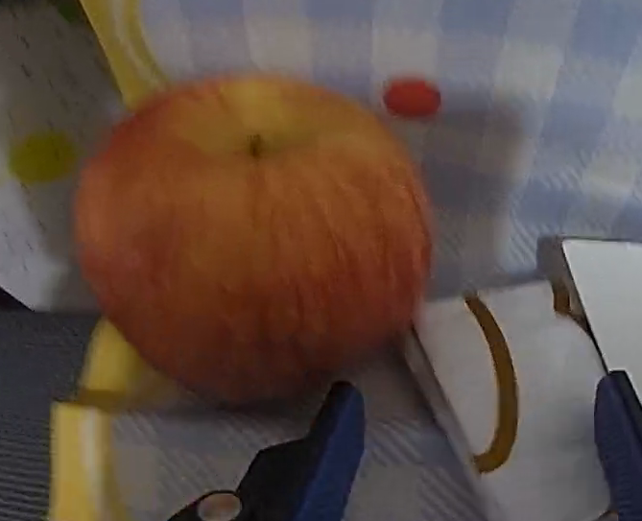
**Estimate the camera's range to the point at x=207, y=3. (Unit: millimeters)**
120 mm

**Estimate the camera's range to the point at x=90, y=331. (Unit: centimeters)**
16.9 cm

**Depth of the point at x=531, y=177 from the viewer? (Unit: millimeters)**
151 mm

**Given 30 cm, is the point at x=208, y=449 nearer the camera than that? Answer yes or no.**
yes

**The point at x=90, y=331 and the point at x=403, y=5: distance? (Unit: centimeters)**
12.5 cm

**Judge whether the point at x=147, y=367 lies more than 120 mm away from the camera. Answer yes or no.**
yes

